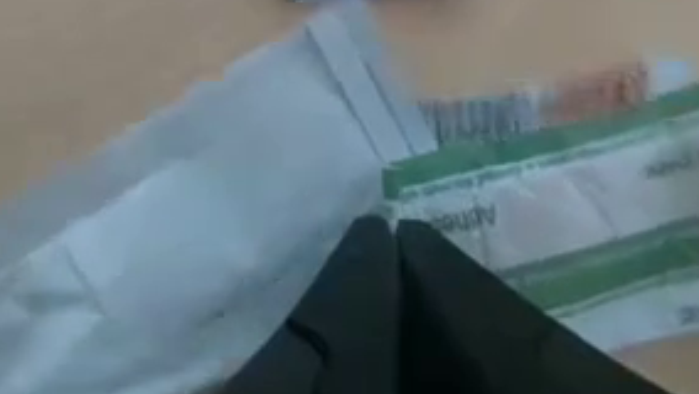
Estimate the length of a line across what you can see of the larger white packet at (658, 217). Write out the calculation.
Actual span ≈ 3.4 cm
Endpoints: (631, 109), (688, 331)
Span in the image = √((688 − 631)² + (331 − 109)²) = 229 px
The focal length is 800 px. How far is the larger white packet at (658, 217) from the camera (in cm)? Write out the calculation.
Distance = focal length × actual span / span in the image = 800 × 3.4 / 229 = 11.9 cm
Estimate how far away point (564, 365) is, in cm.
6.6
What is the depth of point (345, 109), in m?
0.12
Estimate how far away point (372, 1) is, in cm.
12.4
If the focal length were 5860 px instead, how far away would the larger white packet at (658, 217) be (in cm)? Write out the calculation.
Distance = focal length × actual span / span in the image = 5860 × 3.4 / 229 = 87.0 cm
